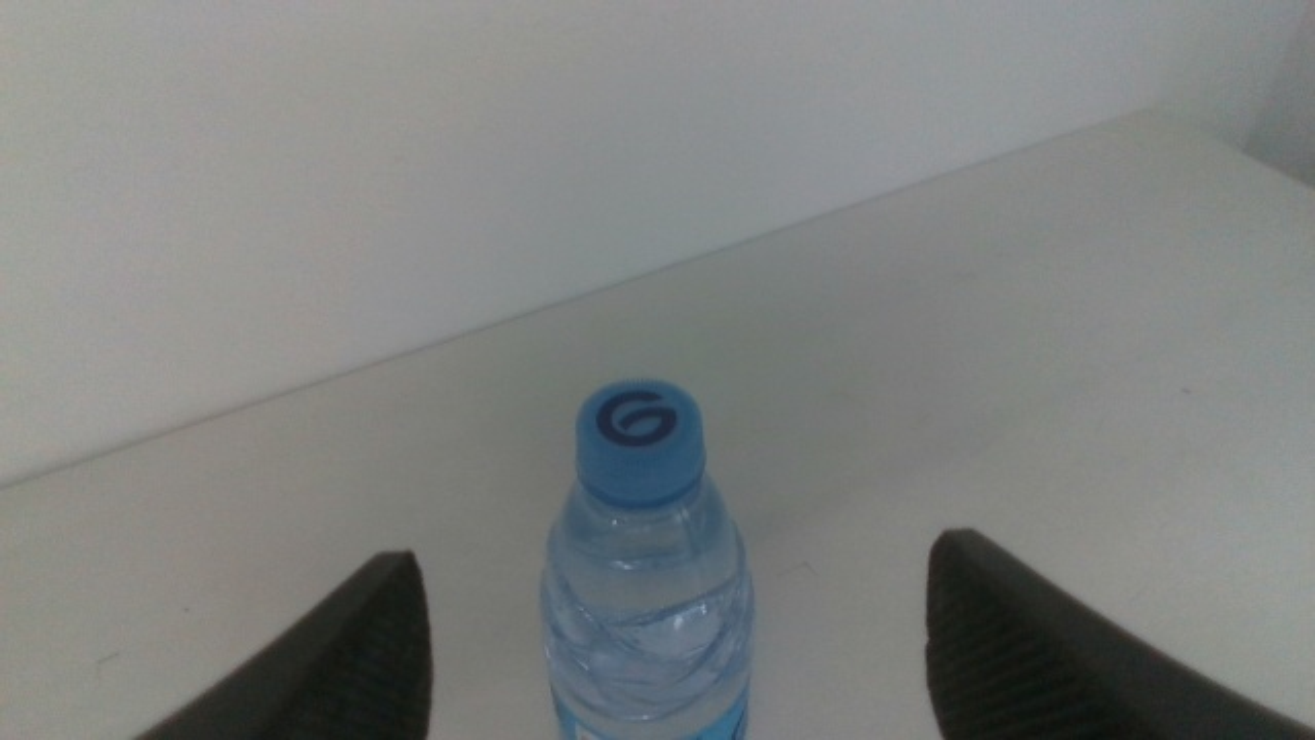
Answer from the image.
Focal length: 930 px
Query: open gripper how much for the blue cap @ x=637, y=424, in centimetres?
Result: About 3.2 centimetres.
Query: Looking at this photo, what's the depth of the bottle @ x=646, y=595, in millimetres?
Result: Roughly 247 millimetres.
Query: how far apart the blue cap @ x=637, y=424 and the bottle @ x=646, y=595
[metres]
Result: That's roughly 0.051 metres.
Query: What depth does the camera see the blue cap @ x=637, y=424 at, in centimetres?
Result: That's 22.6 centimetres.
